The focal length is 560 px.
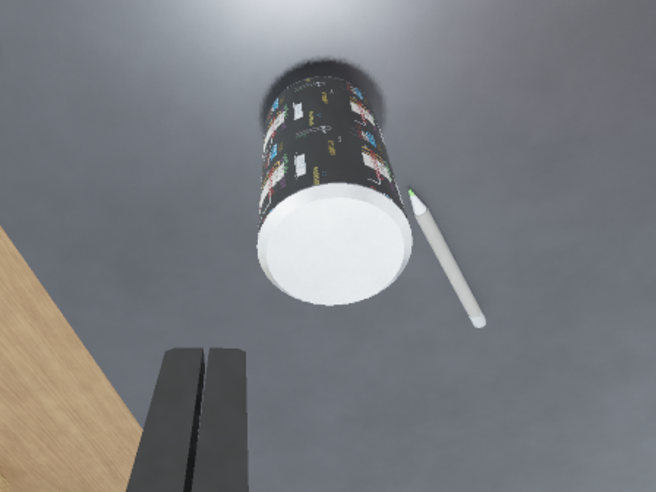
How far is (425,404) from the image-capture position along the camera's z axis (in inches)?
19.89

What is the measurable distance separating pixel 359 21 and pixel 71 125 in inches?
7.09

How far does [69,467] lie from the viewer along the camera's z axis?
1980 mm

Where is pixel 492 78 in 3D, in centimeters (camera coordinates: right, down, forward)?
(9.3, -9.6, 32.1)

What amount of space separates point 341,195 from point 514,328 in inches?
11.10

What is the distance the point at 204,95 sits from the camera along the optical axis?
0.314 metres

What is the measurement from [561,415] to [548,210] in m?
0.231

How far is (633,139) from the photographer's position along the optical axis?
35.2 cm

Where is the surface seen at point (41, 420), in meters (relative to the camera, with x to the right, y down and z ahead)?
(-0.957, 0.584, 1.804)

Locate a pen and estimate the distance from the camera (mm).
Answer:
(447,261), 391 mm

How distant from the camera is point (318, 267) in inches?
9.45

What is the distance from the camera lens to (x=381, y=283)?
0.813 feet

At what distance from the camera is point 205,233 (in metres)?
0.376

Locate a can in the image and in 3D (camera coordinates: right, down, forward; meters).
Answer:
(328,196), at (0.000, -0.020, 0.219)

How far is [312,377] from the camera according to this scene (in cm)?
47.5

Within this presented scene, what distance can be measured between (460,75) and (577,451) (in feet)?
1.340

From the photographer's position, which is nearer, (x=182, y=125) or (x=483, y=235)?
(x=182, y=125)
